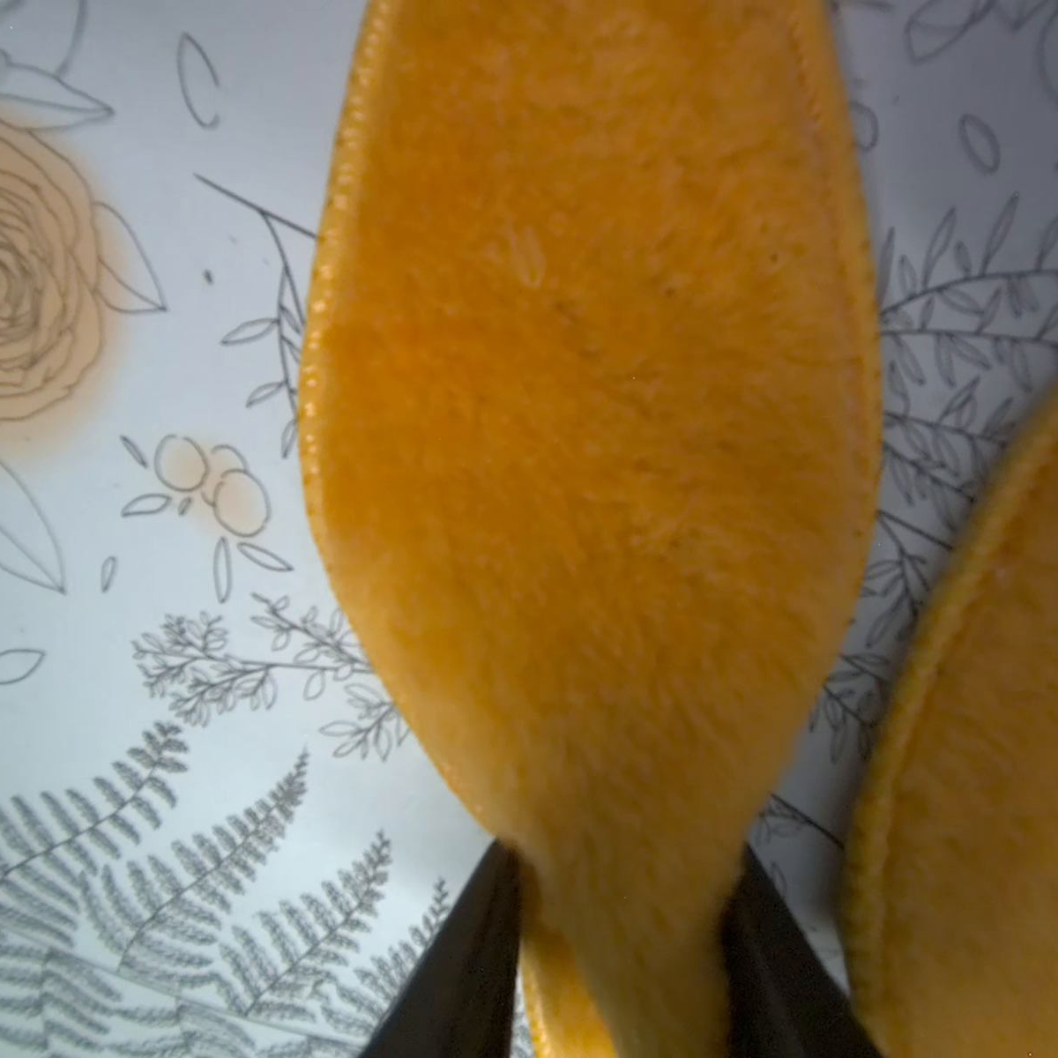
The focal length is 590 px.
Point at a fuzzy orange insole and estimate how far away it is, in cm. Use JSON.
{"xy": [629, 152], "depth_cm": 7.5}
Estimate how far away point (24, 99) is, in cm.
8.3
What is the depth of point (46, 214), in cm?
8.6
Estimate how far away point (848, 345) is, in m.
0.080
